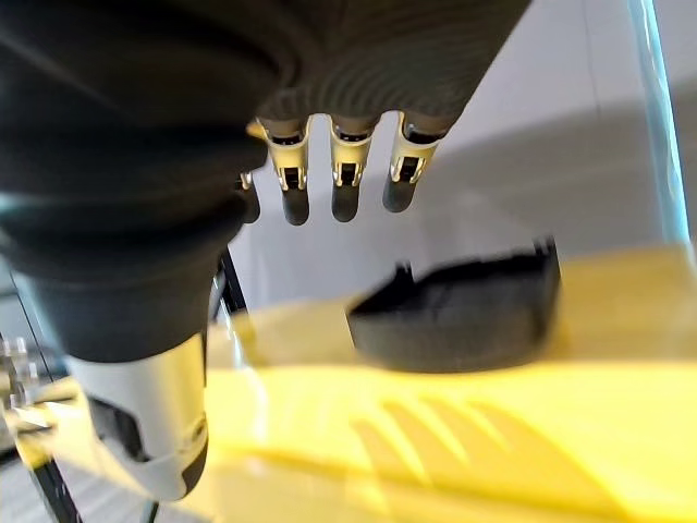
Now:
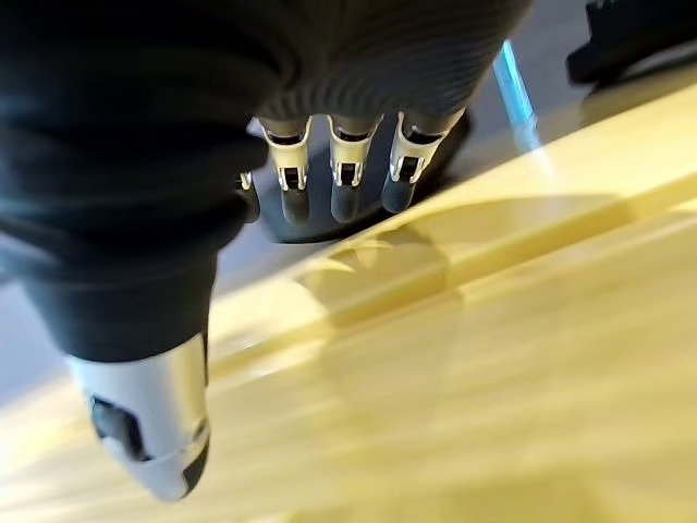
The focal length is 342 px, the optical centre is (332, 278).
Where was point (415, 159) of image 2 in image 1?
on the gripper
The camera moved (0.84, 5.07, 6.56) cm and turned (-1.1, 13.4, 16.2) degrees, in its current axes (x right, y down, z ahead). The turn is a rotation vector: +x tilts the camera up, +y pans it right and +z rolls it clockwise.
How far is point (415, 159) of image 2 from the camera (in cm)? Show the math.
In image 1: it moves with the camera, so can't triangulate
Depth by eye: about 15.6 cm
